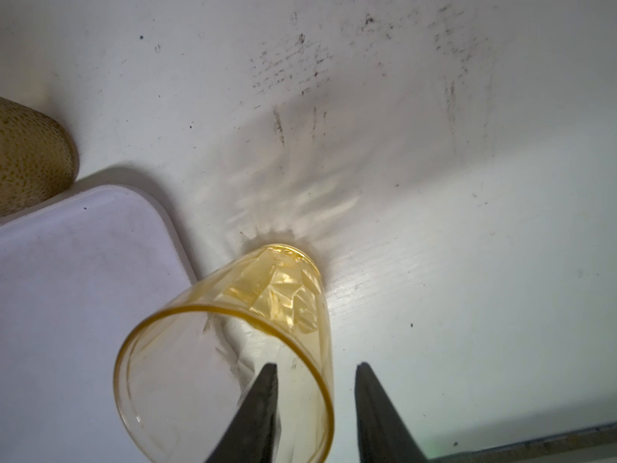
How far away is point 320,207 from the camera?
162mm

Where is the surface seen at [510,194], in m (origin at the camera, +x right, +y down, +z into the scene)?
(0.115, -0.020, 0.144)

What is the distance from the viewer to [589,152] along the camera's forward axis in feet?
0.437

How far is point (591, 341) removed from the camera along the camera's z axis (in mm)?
160

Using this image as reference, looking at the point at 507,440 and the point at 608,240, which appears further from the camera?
the point at 507,440

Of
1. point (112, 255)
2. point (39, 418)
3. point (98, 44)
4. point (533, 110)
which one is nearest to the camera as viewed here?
point (533, 110)

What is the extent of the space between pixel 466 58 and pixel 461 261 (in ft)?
0.345

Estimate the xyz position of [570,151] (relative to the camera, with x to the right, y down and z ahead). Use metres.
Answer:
(0.141, -0.041, 0.134)

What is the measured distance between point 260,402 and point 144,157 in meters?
0.156

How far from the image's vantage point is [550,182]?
14.0 centimetres

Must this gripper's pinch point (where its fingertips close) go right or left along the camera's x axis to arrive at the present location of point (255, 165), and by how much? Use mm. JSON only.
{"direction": "left", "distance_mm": 34}

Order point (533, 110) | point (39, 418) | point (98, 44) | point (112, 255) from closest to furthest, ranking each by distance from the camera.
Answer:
point (533, 110) → point (98, 44) → point (112, 255) → point (39, 418)

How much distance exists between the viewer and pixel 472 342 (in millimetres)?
171

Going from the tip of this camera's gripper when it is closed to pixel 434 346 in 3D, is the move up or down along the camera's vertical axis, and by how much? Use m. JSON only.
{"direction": "down", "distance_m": 0.024}

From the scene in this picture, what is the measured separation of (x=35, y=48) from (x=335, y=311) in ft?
0.780

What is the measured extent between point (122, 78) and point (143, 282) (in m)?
0.123

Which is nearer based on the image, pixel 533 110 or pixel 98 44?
pixel 533 110

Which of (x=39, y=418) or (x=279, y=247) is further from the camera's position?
(x=39, y=418)

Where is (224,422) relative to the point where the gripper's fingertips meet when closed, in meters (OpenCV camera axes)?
(-0.045, 0.043, 0.041)

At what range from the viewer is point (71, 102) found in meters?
0.164

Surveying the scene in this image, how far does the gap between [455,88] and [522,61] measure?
33 millimetres

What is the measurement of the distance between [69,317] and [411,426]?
274 millimetres

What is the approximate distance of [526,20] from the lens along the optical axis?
12.3 cm

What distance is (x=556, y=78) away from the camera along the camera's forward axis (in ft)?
0.417

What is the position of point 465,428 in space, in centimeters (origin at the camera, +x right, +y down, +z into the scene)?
(11.7, 13.7, 19.1)

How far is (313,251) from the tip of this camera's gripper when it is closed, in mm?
84

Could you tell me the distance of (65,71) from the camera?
159mm
